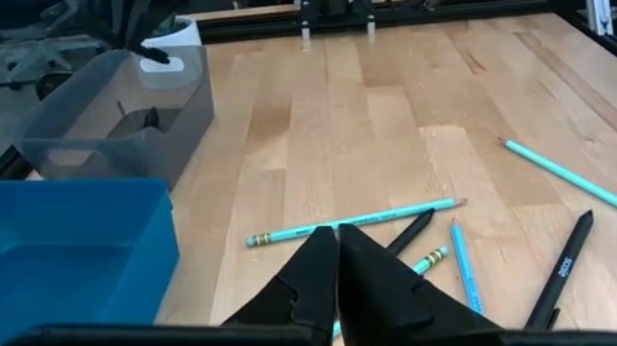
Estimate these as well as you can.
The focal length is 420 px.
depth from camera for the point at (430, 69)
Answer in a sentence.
From where the picture was taken, the point at (430, 69) is about 56.3 cm away.
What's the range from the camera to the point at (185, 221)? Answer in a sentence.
Looking through the camera, the point at (185, 221) is about 37.5 cm away.
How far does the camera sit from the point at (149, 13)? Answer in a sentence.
Measured from the camera, the point at (149, 13) is 37.9 cm away.
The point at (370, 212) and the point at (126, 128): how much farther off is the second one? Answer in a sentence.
The range offset of the point at (126, 128) beyond the point at (370, 212) is 14.0 cm.
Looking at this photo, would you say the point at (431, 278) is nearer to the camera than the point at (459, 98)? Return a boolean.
True
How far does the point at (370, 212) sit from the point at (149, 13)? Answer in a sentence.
From the point at (149, 13) to the point at (370, 212) it is 27.0 cm.
